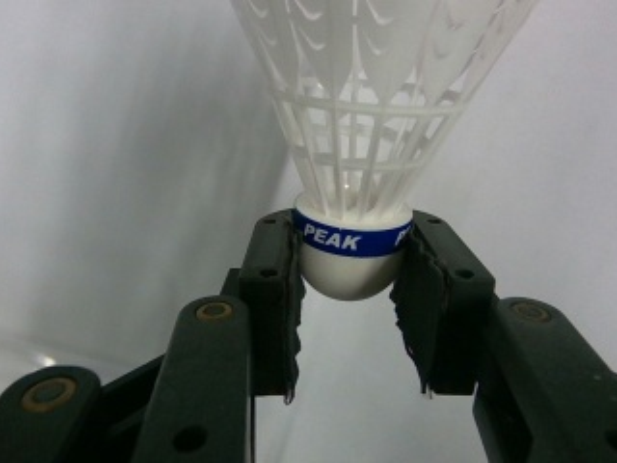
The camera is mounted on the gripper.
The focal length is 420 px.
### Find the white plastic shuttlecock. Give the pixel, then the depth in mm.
(363, 124), 71 mm

